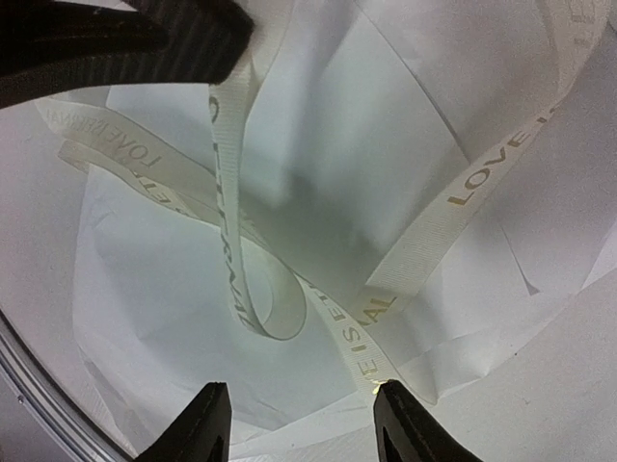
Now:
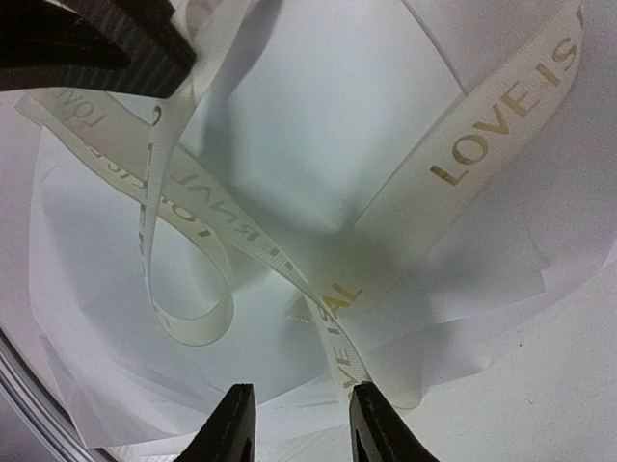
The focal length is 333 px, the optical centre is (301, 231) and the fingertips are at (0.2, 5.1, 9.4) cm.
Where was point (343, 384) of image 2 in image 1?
[370, 391]
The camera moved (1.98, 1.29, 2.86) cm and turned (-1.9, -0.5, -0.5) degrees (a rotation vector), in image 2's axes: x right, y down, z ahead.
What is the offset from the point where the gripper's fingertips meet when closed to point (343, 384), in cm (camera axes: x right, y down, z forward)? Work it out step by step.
In image 1: (370, 391)
Lens distortion: too large to triangulate
Estimated depth ≈ 12.7 cm
Right of the camera ≈ 1.7 cm
Down from the camera ≈ 6.3 cm
From the fingertips = (right, down, depth) − fingertips = (1.7, 6.3, 12.7) − (0.2, 5.1, 9.4) = (1.5, 1.2, 3.3) cm
Between the fingers? no
